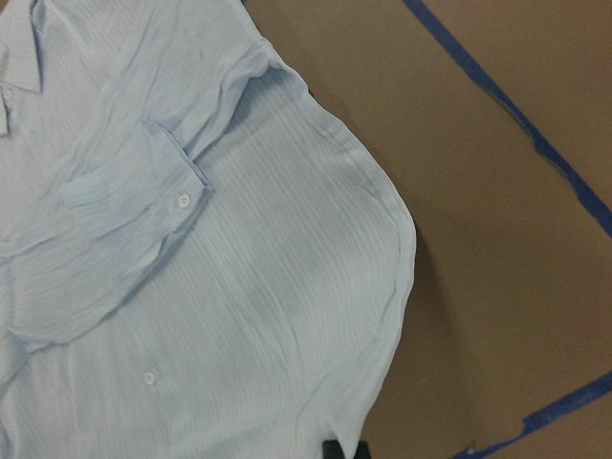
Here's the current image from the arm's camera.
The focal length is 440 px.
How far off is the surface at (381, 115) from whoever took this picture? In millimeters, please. Approximately 336 millimeters.
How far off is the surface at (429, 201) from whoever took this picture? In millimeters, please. Approximately 321 millimeters.
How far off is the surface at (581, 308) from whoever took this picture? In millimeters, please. Approximately 281 millimeters.
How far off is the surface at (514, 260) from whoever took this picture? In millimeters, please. Approximately 298 millimeters.
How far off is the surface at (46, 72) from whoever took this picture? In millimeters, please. Approximately 490 millimeters.
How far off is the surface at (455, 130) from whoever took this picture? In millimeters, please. Approximately 314 millimeters.
